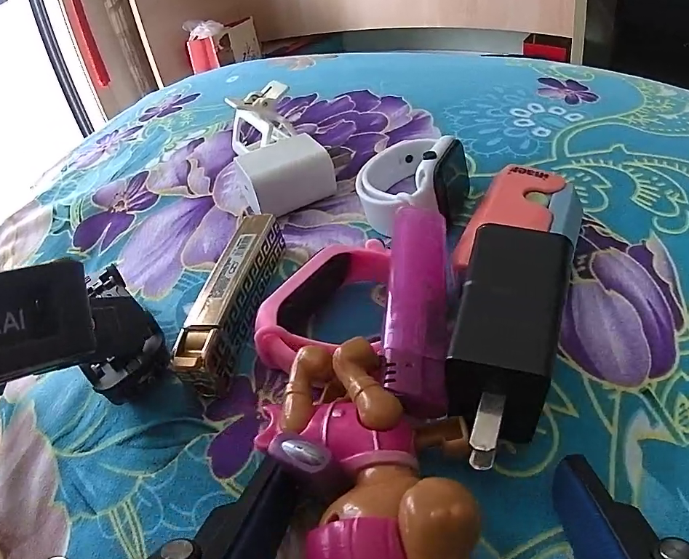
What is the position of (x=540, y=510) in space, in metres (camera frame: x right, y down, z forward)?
(0.051, 0.061, 0.098)

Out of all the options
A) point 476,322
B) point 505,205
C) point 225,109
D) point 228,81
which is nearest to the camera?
point 476,322

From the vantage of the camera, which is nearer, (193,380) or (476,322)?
(476,322)

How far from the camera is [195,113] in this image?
0.372 meters

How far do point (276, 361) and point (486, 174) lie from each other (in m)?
0.141

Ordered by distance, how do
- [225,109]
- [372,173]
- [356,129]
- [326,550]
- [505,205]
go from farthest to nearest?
[225,109] → [356,129] → [372,173] → [505,205] → [326,550]

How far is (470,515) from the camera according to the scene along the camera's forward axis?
0.235 feet

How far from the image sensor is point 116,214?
0.874 ft

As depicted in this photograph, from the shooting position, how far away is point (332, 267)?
0.535 ft

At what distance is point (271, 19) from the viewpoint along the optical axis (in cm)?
145.8

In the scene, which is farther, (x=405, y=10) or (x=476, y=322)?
(x=405, y=10)

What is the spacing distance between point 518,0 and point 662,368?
4.390ft

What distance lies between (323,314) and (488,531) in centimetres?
9.6

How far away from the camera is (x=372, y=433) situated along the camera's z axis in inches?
3.95

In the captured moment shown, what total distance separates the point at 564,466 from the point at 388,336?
5.8cm

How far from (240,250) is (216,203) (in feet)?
0.270

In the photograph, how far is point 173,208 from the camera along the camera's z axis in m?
0.251

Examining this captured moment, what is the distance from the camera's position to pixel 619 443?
106 mm

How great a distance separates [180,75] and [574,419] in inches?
60.70

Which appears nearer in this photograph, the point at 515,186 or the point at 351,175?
the point at 515,186

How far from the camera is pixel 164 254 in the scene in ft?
0.726

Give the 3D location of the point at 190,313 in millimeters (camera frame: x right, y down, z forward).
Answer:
(-56, 11, 155)

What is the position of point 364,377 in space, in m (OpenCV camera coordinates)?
(0.005, 0.025, 0.111)
